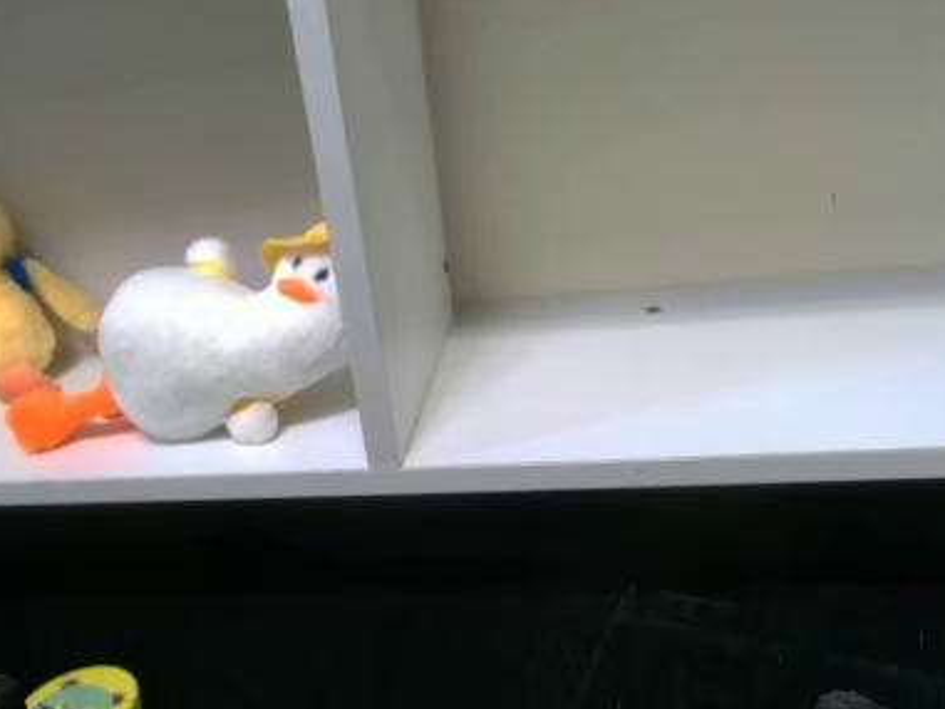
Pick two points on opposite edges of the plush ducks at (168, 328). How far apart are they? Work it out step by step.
True span ≈ 7.6 cm
Edges: (160, 268), (184, 437)
Span in the image = √((184 - 160)² + (437 - 268)²) = 171 px
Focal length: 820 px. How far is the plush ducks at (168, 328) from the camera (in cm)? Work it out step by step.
Depth = focal length · true span / span in the image = 820 · 7.6 / 171 = 36.4 cm
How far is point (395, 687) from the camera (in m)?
0.341
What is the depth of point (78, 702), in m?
0.332
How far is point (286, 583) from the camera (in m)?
0.420
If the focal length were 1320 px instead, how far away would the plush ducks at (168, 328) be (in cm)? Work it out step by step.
Depth = focal length · true span / span in the image = 1320 · 7.6 / 171 = 58.7 cm
